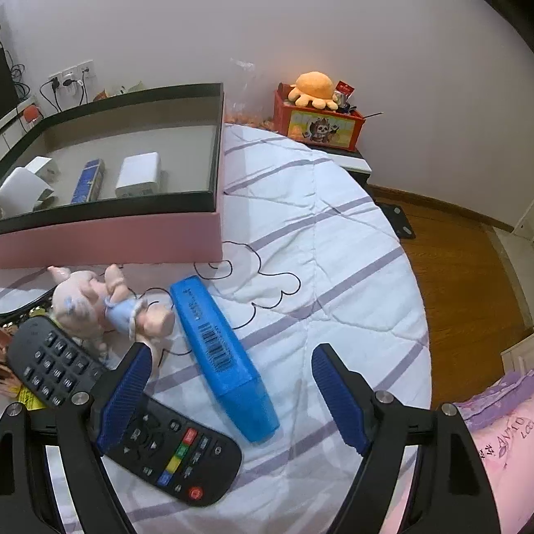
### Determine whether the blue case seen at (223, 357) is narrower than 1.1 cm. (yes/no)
No.

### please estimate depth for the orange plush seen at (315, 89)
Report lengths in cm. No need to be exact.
Its depth is about 67 cm.

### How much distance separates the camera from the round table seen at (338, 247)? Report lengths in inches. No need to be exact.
It's roughly 7 in from the lens.

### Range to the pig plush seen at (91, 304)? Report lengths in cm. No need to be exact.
Its depth is about 12 cm.

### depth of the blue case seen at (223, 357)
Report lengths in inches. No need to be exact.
Looks like 5 in.

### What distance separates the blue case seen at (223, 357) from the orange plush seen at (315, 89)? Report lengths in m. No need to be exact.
Straight line: 0.95 m.

